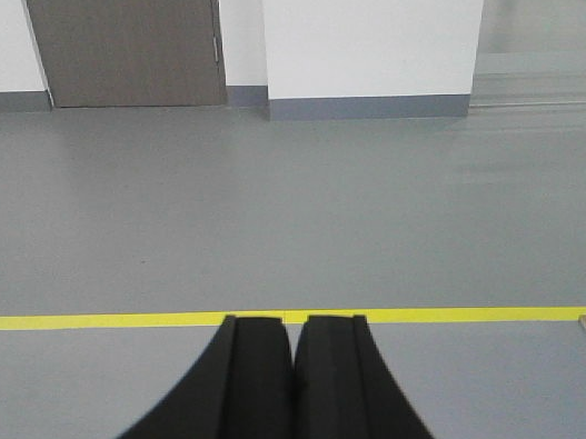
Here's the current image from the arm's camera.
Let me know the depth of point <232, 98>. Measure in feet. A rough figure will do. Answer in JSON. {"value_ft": 9}
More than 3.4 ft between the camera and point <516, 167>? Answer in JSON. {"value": true}
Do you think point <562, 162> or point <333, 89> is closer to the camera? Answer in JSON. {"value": "point <562, 162>"}
